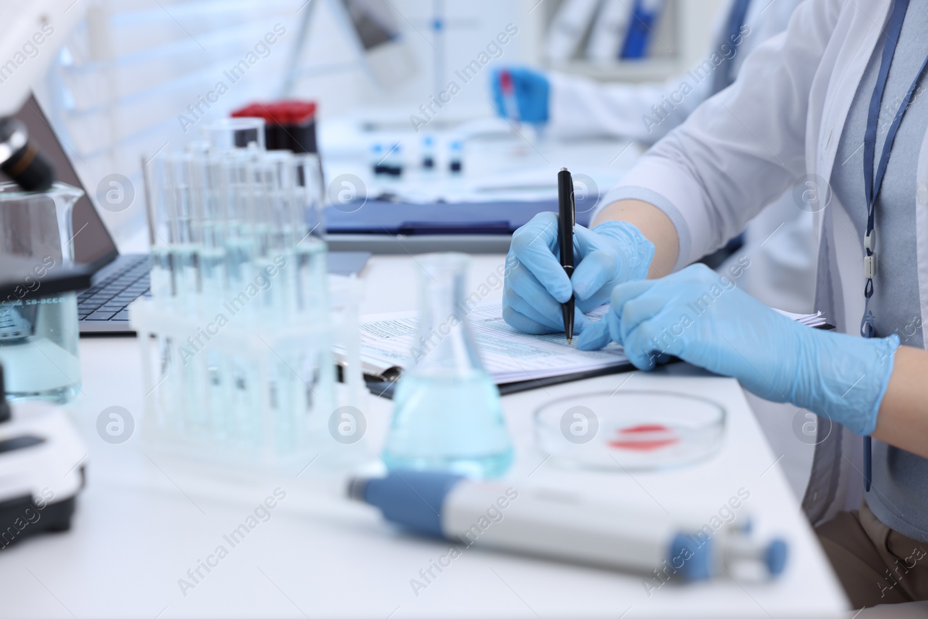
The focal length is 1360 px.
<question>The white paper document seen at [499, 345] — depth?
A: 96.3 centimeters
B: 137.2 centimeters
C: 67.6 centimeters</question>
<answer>A: 96.3 centimeters</answer>
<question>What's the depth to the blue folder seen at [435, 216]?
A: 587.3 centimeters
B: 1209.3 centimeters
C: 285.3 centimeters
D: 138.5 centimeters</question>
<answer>D: 138.5 centimeters</answer>
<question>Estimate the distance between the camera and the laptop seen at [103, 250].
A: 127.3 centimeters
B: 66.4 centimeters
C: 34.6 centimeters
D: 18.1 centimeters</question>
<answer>A: 127.3 centimeters</answer>
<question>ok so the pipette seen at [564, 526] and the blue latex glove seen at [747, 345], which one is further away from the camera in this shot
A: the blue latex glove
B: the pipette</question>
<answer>A: the blue latex glove</answer>
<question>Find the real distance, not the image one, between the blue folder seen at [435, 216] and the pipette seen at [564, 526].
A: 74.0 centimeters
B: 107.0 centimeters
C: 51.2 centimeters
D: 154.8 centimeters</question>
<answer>A: 74.0 centimeters</answer>
